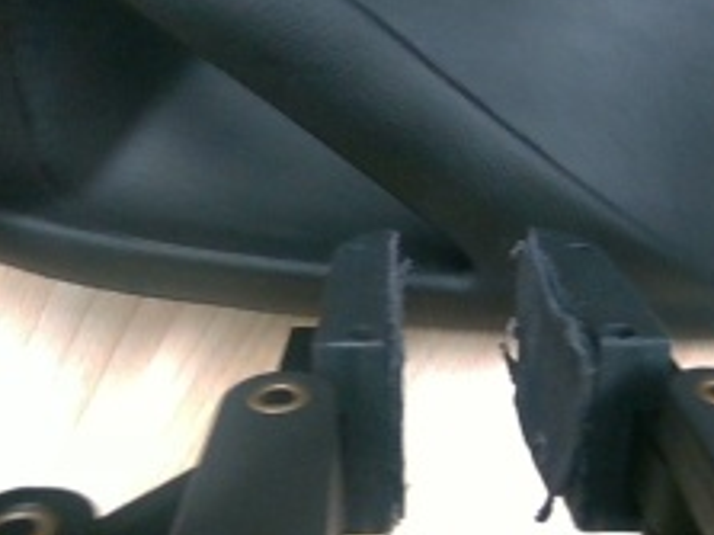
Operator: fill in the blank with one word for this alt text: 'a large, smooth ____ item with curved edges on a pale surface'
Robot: black
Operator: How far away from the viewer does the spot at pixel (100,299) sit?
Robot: About 18.9 cm
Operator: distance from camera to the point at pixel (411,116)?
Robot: About 13.8 cm
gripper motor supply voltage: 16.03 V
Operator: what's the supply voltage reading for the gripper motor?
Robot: the gripper motor supply is reading 16.03 V.
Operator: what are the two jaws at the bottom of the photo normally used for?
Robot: they're used for grabbing and picking things up.
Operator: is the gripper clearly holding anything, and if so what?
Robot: nothing clearly held
